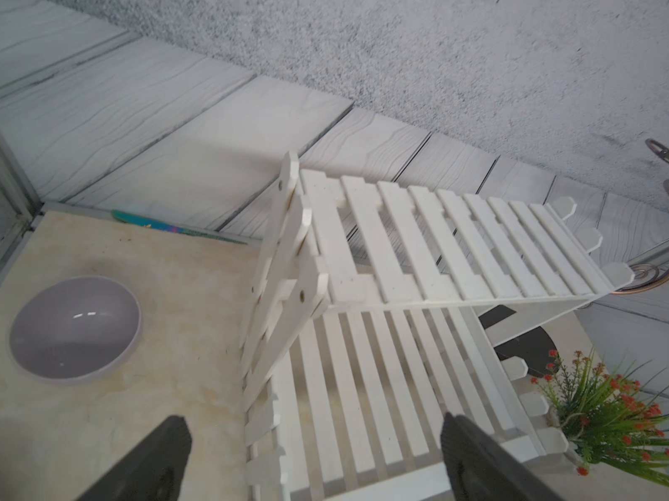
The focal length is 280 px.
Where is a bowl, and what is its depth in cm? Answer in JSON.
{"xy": [75, 329], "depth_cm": 33.3}
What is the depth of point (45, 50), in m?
0.286
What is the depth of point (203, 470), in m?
0.314
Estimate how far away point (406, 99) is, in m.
0.349
